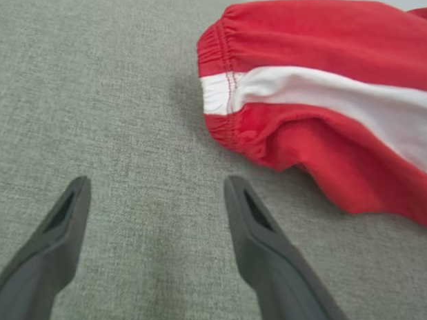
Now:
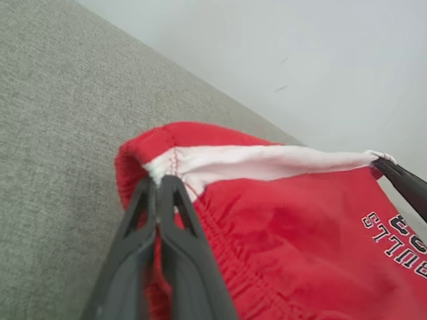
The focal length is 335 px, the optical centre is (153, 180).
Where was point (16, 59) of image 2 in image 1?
out of view
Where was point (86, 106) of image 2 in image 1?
[144, 1]
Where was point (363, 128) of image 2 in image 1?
out of view
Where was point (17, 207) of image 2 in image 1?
[115, 37]
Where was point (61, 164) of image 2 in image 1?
[134, 23]
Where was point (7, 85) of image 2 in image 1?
out of view
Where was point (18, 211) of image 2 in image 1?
[116, 38]
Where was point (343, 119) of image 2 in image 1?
[406, 0]
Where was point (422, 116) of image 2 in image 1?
out of view
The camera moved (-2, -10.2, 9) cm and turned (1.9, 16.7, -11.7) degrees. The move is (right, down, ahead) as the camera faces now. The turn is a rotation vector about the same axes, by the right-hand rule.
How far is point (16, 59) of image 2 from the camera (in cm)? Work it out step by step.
Same point in image 1: out of view, so can't triangulate
Depth by eye: about 15.8 cm
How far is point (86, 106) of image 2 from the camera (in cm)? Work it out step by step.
Same point in image 1: (144, 1)
Lens distortion: small
Without the rotation = (144, 1) rotated by (-1.9, -16.7, 11.7) degrees = (82, 1)
Shift in y = 1 - 106 = -105 px
Pixels from centre = 1 - 180 = -179 px
Depth = (focal length * move down - pixels from centre * move ahead) / shift = (335 * (-10.2) - (-179) * 9) / (-105) = (-3417 - (-1611)) / (-105) = -1806 / (-105) = 17.2 cm
